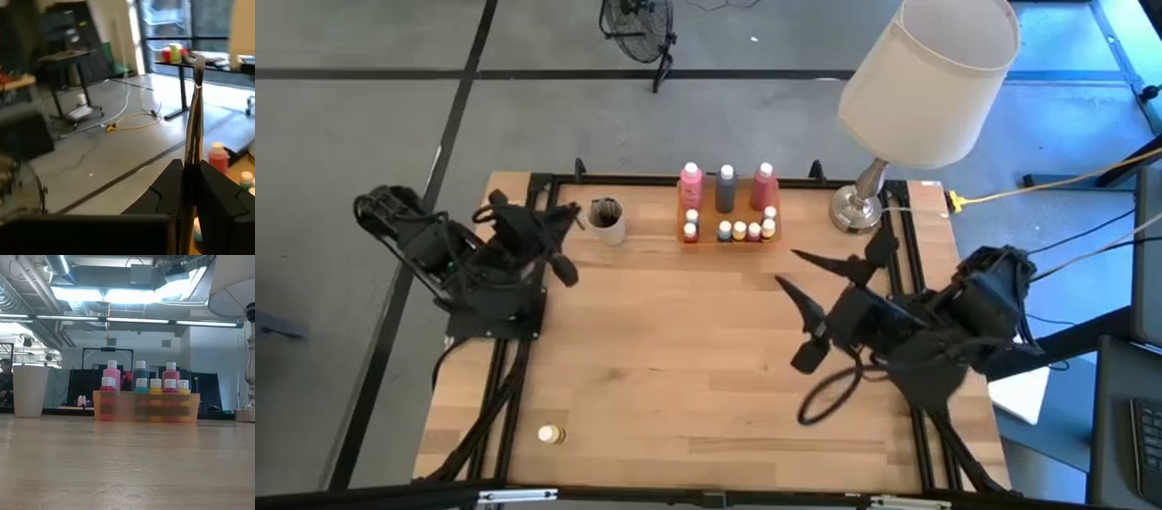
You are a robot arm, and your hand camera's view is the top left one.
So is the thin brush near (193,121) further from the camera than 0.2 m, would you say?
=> no
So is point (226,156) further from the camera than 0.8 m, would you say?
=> no
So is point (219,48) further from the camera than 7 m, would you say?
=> no
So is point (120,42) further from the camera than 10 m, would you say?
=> no
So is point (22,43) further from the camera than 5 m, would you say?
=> no
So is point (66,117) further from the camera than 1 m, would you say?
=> yes
